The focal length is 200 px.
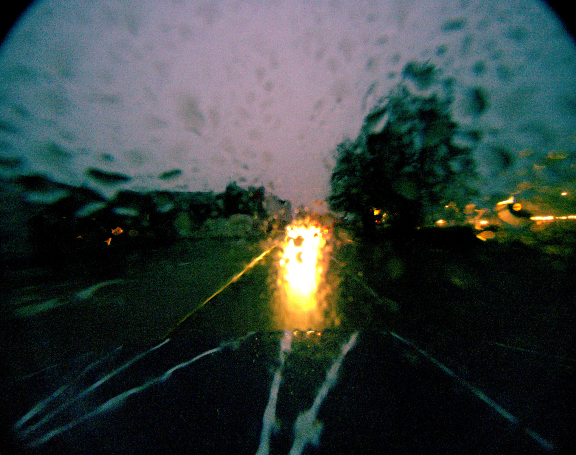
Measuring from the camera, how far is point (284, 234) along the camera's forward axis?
1581 inches

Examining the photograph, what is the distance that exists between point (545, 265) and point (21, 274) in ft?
66.6

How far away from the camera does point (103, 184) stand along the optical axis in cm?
3152

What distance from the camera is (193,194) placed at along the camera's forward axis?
126 ft

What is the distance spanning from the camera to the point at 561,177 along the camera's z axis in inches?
655

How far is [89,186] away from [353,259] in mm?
37898

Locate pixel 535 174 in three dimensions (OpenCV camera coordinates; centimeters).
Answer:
(2300, -510, 1886)

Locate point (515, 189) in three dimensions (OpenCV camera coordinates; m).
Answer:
(23.00, -4.06, 20.57)

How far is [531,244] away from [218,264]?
21.5 m

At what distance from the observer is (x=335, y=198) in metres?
30.1

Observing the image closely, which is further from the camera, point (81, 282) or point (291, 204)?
point (291, 204)

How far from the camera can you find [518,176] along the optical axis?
19.0 m

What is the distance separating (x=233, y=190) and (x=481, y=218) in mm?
65321

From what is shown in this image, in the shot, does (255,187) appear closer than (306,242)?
No

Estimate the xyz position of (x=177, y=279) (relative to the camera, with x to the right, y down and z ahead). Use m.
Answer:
(-3.55, 1.57, 6.41)

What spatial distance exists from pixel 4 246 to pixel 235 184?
3022 centimetres

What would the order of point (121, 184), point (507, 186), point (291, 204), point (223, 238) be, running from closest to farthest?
point (507, 186)
point (223, 238)
point (121, 184)
point (291, 204)

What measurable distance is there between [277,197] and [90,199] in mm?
45837

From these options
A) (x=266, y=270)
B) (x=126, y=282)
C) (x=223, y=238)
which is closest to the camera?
(x=126, y=282)

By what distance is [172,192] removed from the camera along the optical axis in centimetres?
4593

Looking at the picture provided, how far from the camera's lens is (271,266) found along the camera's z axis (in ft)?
29.6

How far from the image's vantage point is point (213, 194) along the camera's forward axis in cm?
3871

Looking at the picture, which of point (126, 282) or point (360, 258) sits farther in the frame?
point (360, 258)
